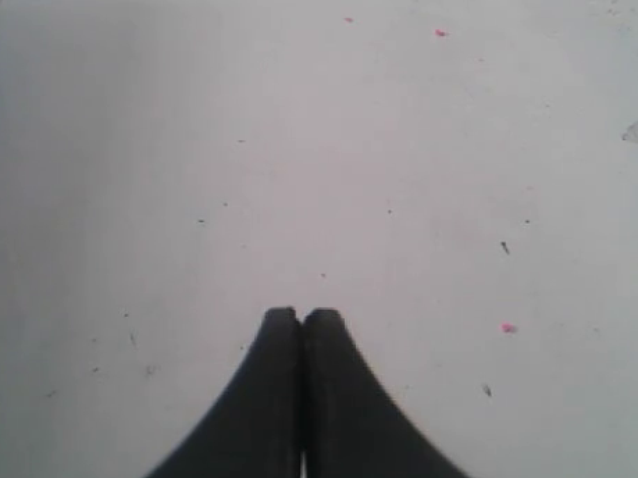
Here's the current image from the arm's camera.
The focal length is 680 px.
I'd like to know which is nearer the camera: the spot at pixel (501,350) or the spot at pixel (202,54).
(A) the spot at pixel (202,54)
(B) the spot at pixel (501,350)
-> B
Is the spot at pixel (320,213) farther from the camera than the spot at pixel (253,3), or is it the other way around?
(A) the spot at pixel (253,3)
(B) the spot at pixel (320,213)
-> A
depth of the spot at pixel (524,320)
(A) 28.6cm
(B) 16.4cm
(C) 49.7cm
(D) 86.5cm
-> A
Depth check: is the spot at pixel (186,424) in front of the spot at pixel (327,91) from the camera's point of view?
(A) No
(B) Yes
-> B
